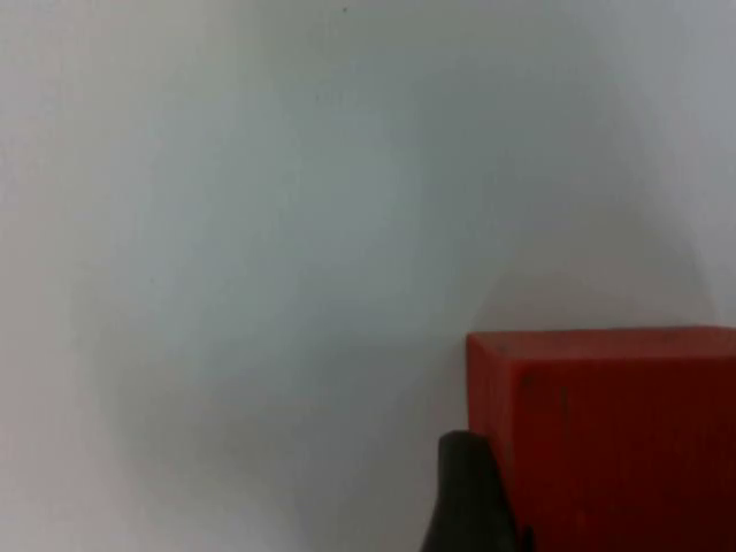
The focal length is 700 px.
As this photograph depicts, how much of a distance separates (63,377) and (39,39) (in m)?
0.069

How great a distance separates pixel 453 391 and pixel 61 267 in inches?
3.27

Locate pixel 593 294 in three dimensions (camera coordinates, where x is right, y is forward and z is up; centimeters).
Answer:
(4.5, 13.8, 0.0)

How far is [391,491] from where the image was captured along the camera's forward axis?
14.0cm

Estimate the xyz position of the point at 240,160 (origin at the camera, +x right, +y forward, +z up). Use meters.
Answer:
(-0.025, 0.142, 0.027)

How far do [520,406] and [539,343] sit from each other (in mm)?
24

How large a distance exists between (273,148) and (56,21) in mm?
51

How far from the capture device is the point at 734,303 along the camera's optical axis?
137 mm

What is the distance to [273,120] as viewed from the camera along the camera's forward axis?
141mm

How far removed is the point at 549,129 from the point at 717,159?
0.107 ft

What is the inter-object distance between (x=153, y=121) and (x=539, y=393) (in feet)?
0.317

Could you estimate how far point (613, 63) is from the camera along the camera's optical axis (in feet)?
0.453

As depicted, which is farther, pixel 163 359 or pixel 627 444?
pixel 163 359

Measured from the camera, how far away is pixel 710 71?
5.40 inches

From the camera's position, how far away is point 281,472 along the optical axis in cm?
14.1

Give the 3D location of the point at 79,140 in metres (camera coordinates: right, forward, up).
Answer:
(-0.058, 0.143, 0.032)

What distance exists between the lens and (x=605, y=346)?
104 mm

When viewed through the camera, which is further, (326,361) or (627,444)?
(326,361)

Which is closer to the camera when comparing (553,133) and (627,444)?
(627,444)

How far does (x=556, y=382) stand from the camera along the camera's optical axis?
0.090 metres

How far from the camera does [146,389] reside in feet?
0.467
